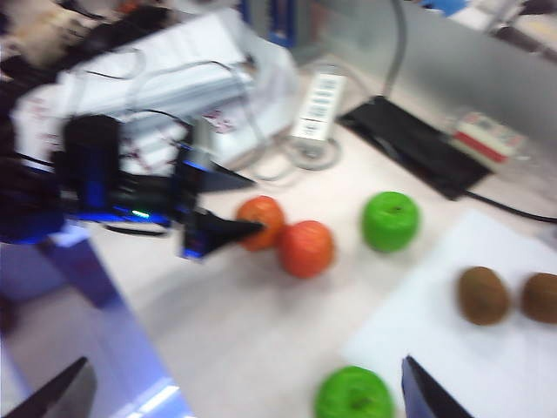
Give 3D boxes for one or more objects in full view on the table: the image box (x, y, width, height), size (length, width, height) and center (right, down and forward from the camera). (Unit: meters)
- green apple: [362, 192, 57, 60]; [0.068, 0.067, 0.071]; [0.146, 0.026, 0.531] m

